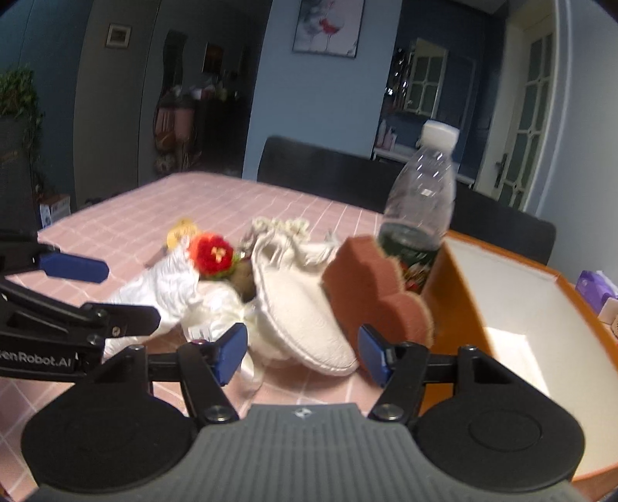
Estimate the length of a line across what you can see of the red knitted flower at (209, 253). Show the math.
Physical size ≈ 4.3 cm
Edge pixels: (194, 236), (227, 273)
Size in the image = √((227 − 194)² + (273 − 236)²) = 50 px
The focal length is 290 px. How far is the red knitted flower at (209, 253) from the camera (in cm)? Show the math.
Depth = focal length × physical size / size in the image = 290 × 4.3 / 50 = 24.9 cm
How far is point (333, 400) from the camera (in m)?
0.210
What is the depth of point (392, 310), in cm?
19.9
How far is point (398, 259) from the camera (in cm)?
24.0
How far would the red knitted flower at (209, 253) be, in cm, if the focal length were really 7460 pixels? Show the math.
Depth = focal length × physical size / size in the image = 7460 × 4.3 / 50 = 641.6 cm
